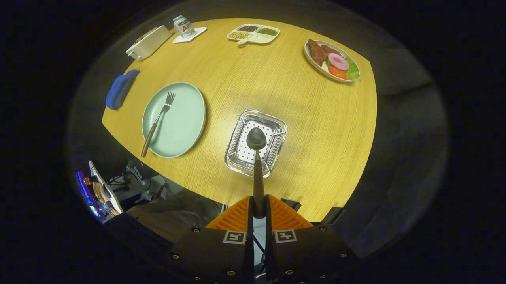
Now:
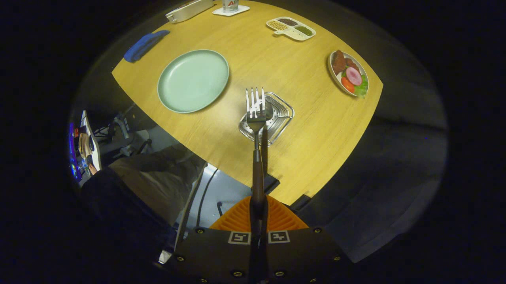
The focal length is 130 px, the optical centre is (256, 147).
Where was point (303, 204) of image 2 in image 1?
[334, 217]
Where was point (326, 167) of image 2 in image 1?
[350, 172]
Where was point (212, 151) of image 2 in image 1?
[216, 190]
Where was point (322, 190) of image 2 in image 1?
[353, 195]
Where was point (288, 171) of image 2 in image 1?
[307, 190]
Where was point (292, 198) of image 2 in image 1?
[320, 215]
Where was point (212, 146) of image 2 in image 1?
[215, 185]
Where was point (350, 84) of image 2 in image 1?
[339, 71]
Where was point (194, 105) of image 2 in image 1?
[183, 146]
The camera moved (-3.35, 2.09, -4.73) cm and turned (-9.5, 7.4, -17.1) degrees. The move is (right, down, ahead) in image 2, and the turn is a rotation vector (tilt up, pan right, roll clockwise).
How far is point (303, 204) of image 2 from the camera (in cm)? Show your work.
In image 1: (334, 217)
Lens distortion: too large to triangulate
Depth by eye: about 37.9 cm
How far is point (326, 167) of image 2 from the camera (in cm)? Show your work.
In image 1: (350, 172)
Lens distortion: too large to triangulate
Depth by eye: about 36.4 cm
